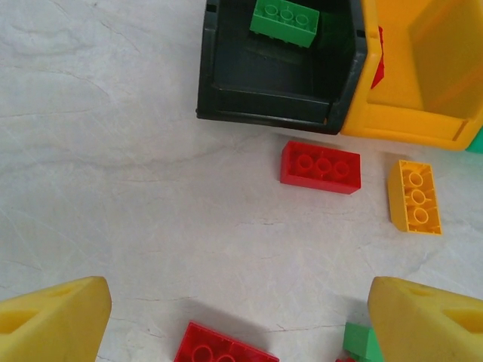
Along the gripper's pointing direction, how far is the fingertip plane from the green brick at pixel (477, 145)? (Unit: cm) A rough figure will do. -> 18 centimeters.
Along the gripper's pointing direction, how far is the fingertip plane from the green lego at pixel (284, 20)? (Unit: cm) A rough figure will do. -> 26 centimeters.
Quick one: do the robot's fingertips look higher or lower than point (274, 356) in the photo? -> Higher.
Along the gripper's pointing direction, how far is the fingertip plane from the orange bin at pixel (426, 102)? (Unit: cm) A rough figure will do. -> 24 centimeters.
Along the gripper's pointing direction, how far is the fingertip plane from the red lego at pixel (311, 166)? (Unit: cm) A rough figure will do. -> 16 centimeters.
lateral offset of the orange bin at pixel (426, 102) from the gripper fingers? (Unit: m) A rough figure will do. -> Right by 0.20 meters.
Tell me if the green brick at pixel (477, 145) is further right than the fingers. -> Yes.
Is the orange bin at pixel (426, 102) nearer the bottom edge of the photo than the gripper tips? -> No.
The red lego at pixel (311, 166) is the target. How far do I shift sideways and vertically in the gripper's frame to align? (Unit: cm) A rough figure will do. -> Right by 6 centimeters / down by 2 centimeters.
